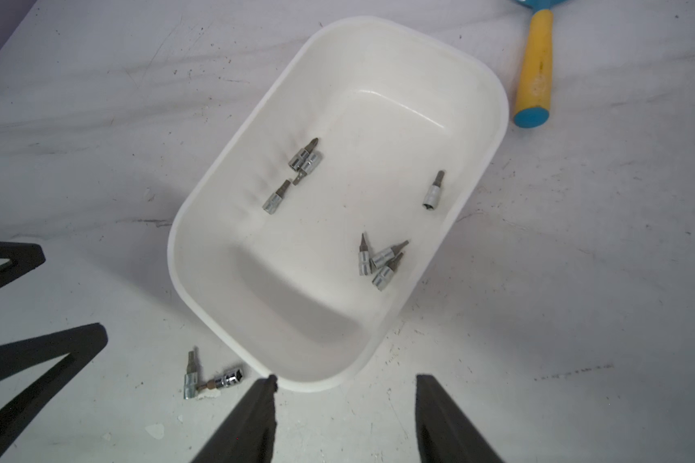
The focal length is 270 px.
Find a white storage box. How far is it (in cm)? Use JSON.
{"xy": [402, 106], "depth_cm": 26.0}
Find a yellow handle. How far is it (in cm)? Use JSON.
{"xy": [532, 103], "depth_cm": 22.5}
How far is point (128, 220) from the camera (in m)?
0.284
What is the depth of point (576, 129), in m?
0.238
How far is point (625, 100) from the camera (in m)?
0.238
